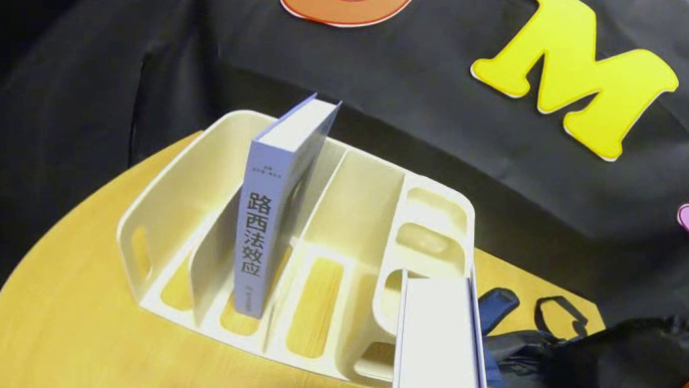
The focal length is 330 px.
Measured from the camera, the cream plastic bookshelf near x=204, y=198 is 397 mm away.
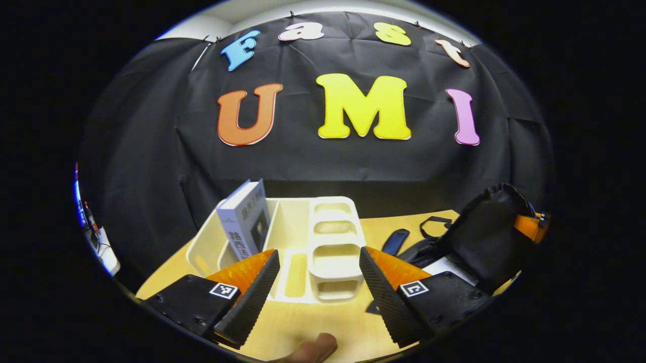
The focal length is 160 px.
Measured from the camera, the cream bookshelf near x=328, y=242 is 247 mm away.
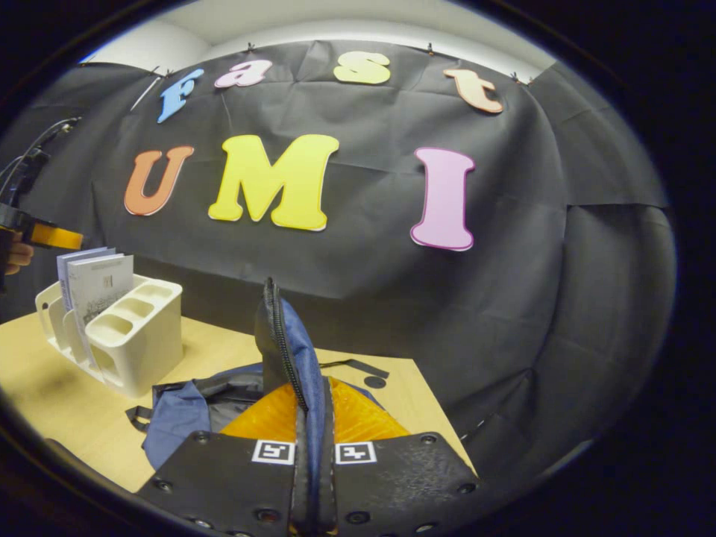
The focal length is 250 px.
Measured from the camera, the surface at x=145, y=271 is 598 mm away.
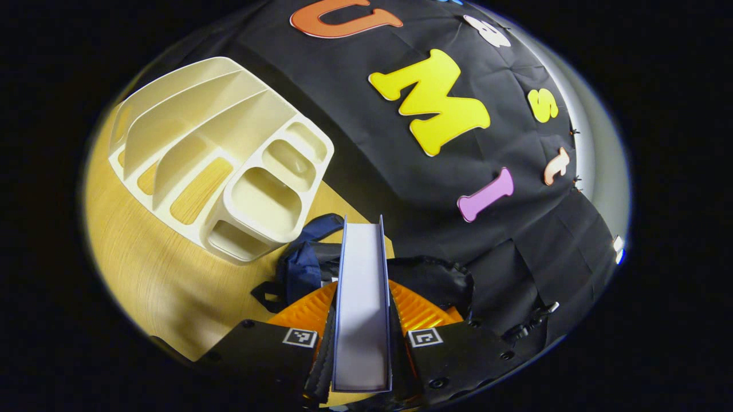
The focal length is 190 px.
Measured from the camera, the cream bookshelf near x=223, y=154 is 271 mm away.
